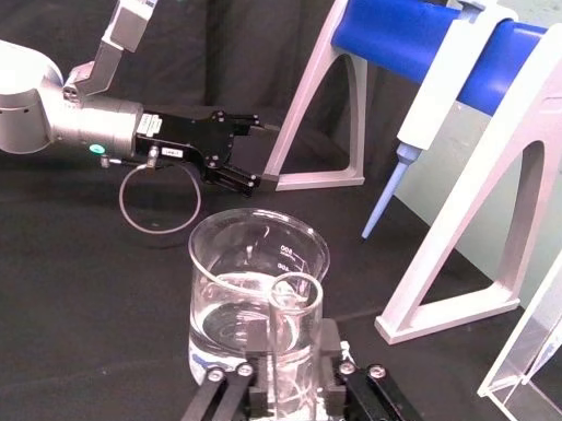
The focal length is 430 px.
Prompt: Where in the image do you see a tube, and how far from the camera (in cm)?
Response: (294, 351), 13.3 centimeters

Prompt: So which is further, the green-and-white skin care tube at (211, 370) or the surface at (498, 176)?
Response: There isn't a green-and-white skin care tube in this view.

